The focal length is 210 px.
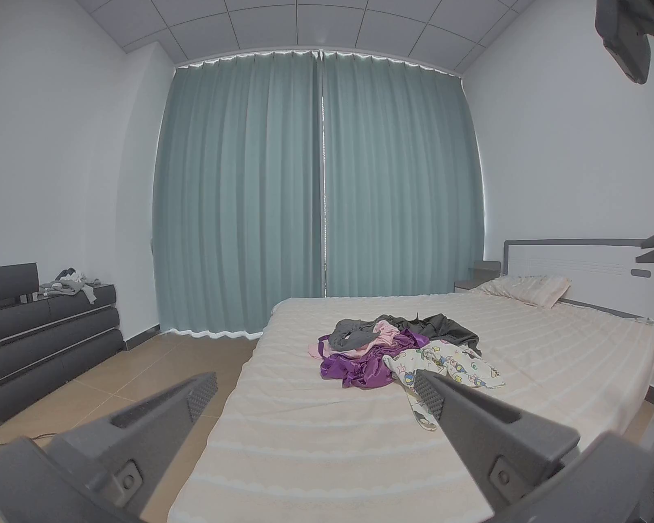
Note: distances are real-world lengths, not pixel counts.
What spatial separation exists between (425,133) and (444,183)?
54.3cm

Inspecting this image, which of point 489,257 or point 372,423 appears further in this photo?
point 489,257

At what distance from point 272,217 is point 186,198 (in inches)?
33.58

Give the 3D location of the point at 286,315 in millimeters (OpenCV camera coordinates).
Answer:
(-213, 288, 1091)

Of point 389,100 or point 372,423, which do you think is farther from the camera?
point 389,100

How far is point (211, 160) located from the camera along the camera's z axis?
1661mm

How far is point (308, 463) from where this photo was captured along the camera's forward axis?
25.3 cm

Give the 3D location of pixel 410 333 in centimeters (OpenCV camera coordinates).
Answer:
(24.6, 20.8, 57.6)

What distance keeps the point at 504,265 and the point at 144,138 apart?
352.4cm

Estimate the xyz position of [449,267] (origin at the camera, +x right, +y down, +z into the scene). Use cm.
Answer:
(120.7, 4.8, 193.6)

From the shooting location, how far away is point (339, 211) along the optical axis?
5.875 ft

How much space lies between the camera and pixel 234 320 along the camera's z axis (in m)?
1.77

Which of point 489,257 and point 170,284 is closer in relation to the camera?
point 170,284

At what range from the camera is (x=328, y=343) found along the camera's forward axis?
2.179 feet

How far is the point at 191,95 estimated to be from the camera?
1.59 metres

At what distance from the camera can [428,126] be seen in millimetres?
1836

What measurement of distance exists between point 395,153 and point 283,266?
1.45 meters

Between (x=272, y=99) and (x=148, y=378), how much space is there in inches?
97.43

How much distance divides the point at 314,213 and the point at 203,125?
1.40 meters

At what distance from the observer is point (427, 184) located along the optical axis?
1861 mm

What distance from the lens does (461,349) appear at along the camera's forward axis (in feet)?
1.75
